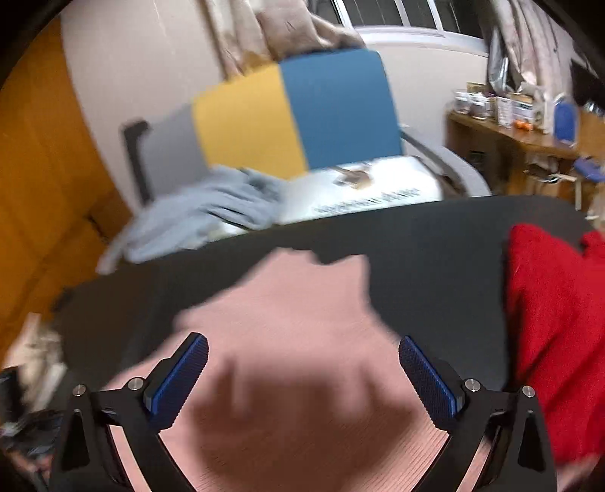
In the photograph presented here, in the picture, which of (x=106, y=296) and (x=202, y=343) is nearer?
(x=202, y=343)

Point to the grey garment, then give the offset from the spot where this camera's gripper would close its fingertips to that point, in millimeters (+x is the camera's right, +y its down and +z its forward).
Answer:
(204,212), offset (-311, -208, 557)

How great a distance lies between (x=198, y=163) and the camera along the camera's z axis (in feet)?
2.744

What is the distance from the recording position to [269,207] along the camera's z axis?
72.5cm

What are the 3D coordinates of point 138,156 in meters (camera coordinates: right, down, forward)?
(-0.849, -0.571, 0.898)

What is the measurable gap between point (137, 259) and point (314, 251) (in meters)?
0.730

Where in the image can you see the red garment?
(556,321)

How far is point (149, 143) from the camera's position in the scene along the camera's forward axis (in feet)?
2.703

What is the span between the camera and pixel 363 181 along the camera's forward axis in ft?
1.900

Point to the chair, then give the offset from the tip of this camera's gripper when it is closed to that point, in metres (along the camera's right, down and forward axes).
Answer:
(340,106), offset (0.137, -0.598, 0.542)

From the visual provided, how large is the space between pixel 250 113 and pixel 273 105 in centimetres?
9.2

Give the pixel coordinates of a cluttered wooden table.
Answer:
[510,132]

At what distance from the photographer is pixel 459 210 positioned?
300 mm

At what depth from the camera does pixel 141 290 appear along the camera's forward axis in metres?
0.388

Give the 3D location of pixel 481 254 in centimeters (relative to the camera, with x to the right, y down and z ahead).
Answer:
(23.0, -1.5, 23.1)

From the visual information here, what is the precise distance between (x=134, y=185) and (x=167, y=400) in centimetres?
167.9

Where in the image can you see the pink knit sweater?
(302,310)

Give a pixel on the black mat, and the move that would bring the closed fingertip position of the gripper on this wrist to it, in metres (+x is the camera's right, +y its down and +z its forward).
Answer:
(435, 242), offset (0.175, -0.067, 0.140)

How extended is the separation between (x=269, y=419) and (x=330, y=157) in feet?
2.692

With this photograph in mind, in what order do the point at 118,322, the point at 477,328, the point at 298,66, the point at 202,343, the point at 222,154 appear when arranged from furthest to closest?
the point at 222,154 > the point at 298,66 > the point at 118,322 > the point at 477,328 > the point at 202,343

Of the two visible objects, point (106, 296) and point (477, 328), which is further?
point (106, 296)

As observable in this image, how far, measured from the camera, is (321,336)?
0.687ft

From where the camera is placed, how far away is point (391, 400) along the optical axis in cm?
14.7
